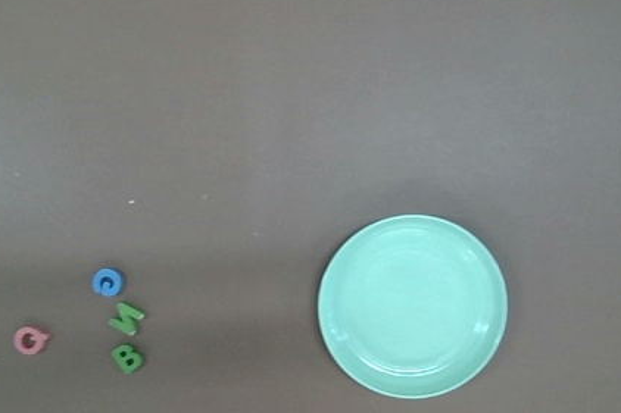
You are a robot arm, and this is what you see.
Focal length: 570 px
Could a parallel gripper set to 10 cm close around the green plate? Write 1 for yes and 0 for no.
0
